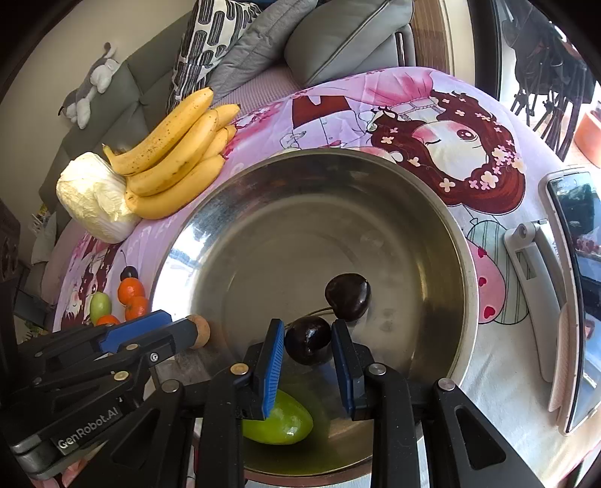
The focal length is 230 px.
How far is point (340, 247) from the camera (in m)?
0.163
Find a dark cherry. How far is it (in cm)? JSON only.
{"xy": [308, 340], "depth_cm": 11.7}
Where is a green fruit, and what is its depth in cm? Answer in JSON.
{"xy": [286, 424], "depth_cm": 9.9}
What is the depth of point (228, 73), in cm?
37.9
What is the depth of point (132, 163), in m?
0.222
